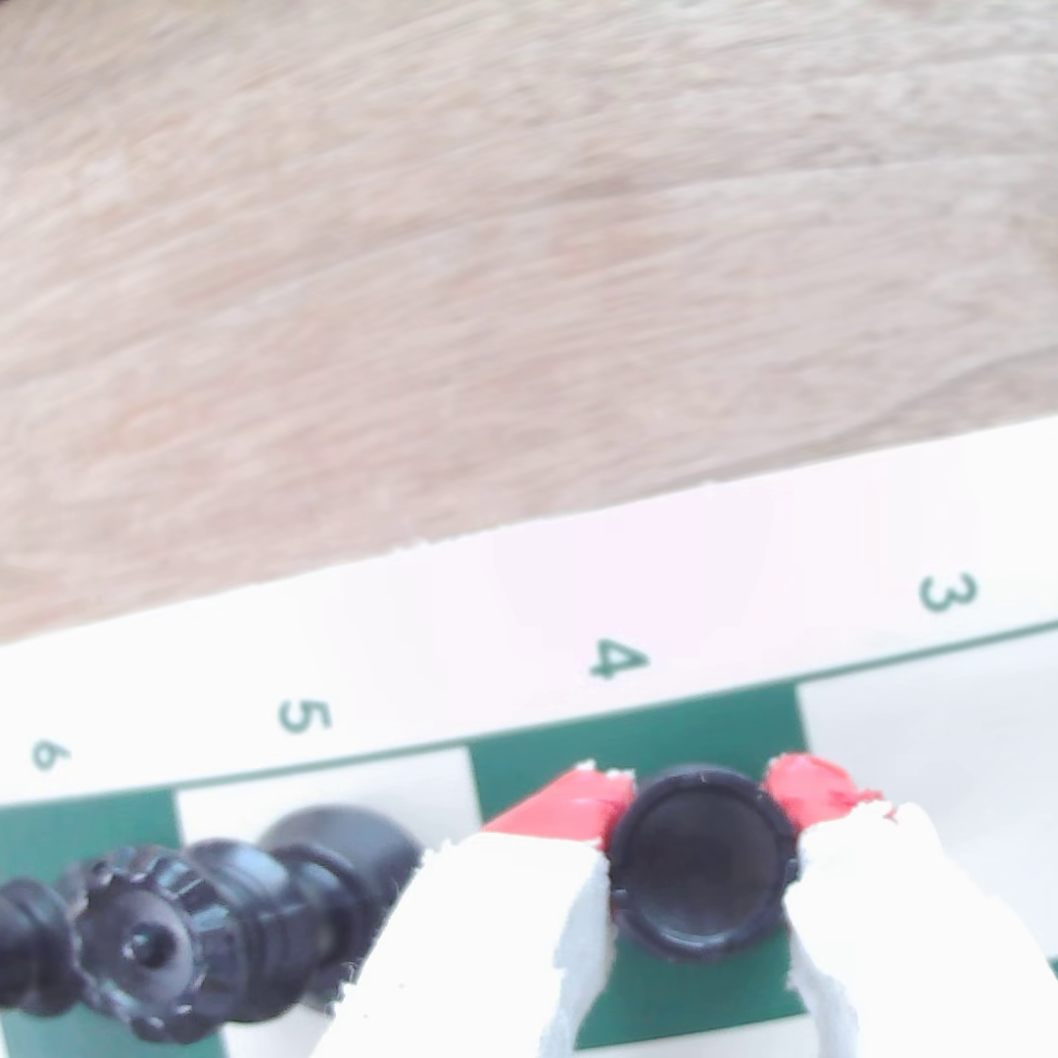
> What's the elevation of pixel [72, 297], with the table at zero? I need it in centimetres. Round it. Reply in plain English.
Measured up from the table, pixel [72, 297] is at 0 centimeters.
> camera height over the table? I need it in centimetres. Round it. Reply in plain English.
The lens's height over the table is 13 centimeters.
